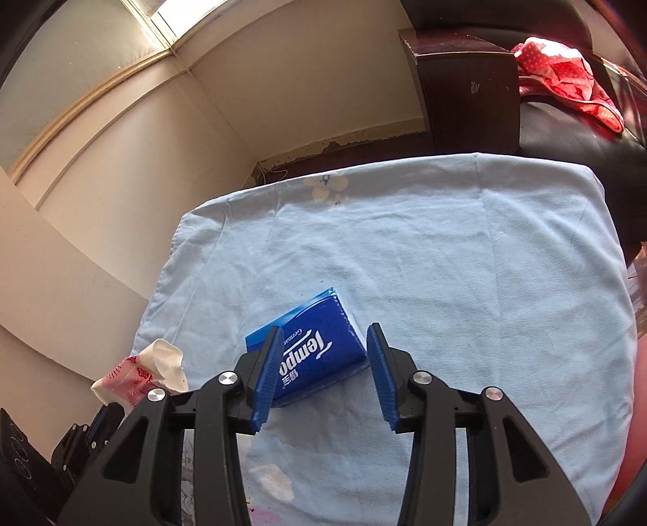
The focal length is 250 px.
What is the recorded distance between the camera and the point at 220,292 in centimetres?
24.2

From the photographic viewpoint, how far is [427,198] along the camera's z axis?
0.194 metres

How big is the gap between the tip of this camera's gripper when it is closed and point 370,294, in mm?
57

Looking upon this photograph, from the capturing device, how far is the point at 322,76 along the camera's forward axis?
2.828ft

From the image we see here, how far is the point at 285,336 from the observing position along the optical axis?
15.0 centimetres

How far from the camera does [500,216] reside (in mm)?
155

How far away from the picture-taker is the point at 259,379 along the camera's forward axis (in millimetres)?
80

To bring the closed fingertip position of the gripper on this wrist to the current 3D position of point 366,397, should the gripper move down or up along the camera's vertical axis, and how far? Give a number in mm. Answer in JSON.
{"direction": "down", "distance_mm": 44}

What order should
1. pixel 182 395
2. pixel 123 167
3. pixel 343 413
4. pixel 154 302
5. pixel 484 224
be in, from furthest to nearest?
1. pixel 123 167
2. pixel 154 302
3. pixel 484 224
4. pixel 343 413
5. pixel 182 395

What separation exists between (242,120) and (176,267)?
113.3cm

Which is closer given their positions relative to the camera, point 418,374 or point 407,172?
point 418,374

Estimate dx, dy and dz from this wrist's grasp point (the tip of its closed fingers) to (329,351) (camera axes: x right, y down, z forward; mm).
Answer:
(2, 11, 5)

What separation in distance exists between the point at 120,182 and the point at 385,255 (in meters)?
0.949

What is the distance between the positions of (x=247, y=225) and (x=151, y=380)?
0.658ft

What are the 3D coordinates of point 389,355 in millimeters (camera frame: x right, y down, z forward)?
(25, 34, 89)

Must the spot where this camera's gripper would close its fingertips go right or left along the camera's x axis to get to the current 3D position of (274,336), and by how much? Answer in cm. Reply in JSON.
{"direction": "left", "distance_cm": 2.4}

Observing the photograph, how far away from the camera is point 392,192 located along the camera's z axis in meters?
0.211

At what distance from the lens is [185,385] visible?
159mm

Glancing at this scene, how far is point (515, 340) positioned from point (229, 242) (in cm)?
29.4

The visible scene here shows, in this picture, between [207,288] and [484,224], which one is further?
[207,288]

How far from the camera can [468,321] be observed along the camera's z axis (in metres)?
0.134

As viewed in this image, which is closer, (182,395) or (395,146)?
(182,395)

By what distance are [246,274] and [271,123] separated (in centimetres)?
116.4

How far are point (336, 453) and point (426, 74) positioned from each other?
482 millimetres

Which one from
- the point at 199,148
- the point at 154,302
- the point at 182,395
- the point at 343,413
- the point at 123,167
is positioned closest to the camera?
the point at 182,395

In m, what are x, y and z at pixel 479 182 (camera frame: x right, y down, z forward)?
(0.132, -0.072, 0.174)

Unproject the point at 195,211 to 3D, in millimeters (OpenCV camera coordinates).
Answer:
(-196, -84, 338)
